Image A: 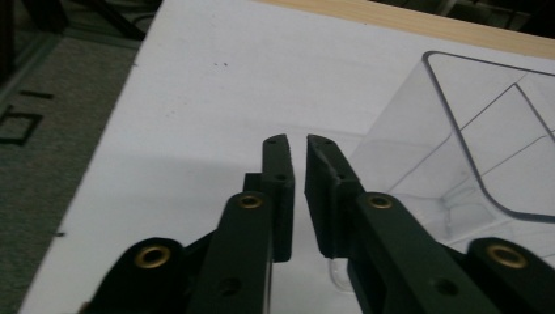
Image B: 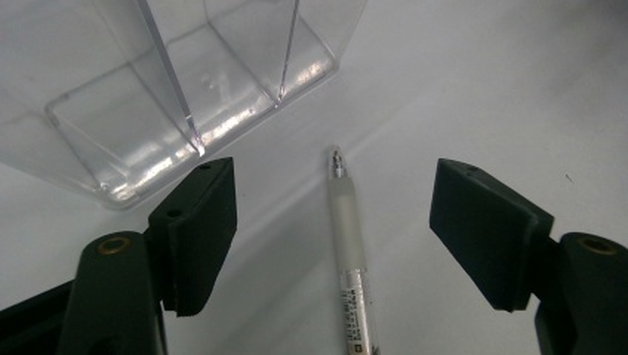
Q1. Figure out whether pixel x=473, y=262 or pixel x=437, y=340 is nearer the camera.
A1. pixel x=473, y=262

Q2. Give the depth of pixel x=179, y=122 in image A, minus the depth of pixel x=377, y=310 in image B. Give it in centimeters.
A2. 4.9

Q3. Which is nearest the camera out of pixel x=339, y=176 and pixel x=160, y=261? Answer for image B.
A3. pixel x=160, y=261

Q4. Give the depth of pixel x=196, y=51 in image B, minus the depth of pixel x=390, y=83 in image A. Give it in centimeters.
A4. -17.4

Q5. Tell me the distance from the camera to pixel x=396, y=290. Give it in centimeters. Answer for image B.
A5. 14.0

